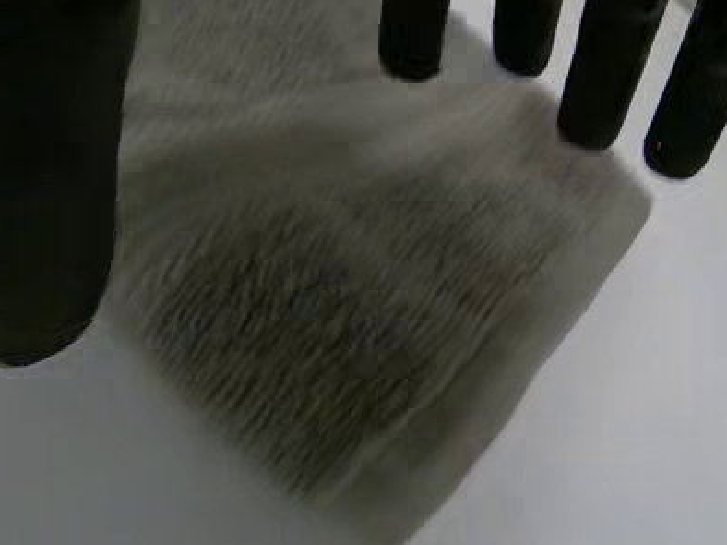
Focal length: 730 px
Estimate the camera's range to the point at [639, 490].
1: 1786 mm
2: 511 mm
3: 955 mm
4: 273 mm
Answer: 4
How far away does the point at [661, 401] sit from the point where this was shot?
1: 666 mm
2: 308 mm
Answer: 2
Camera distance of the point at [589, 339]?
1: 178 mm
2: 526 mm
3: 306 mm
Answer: 3
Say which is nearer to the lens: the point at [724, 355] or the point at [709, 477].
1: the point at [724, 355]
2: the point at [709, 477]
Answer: 2
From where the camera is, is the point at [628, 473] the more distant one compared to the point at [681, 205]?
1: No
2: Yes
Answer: 1
